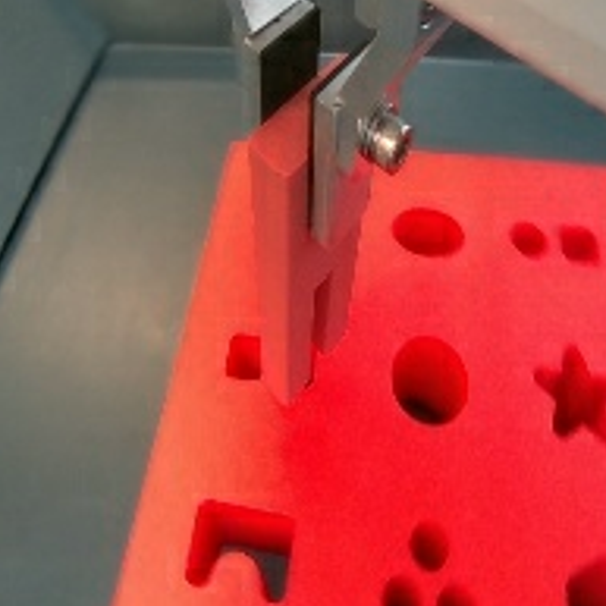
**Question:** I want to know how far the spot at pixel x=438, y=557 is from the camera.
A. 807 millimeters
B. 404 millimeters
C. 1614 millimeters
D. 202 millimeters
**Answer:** D. 202 millimeters

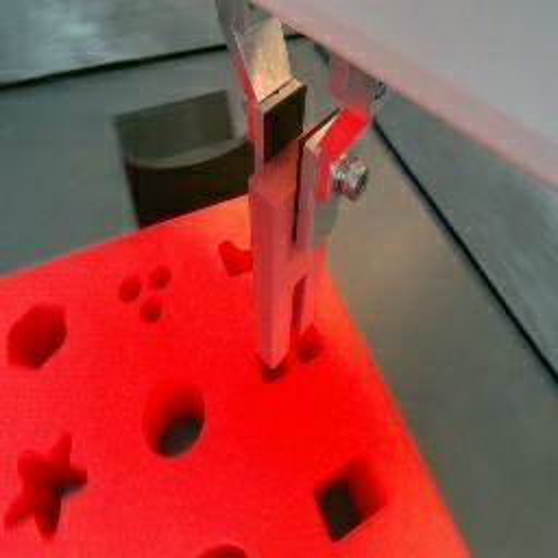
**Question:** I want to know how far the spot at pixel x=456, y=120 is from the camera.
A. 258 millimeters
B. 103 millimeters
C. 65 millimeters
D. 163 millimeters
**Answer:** C. 65 millimeters

